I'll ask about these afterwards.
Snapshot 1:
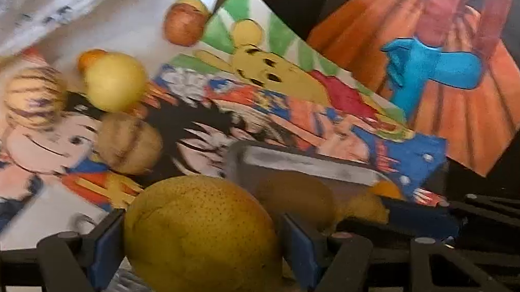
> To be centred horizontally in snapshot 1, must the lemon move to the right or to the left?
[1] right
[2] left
1
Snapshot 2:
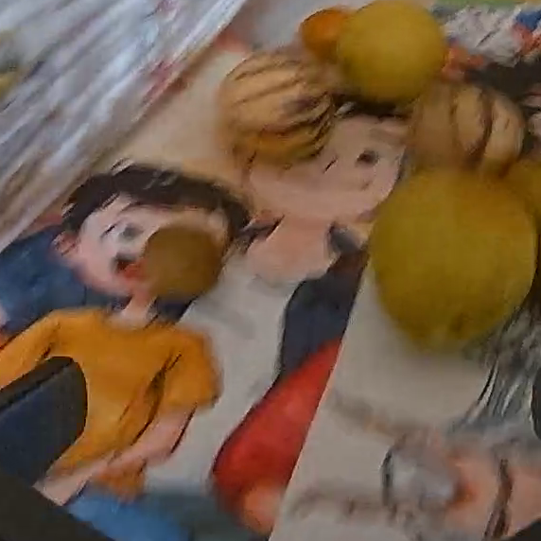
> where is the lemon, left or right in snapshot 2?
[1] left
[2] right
2
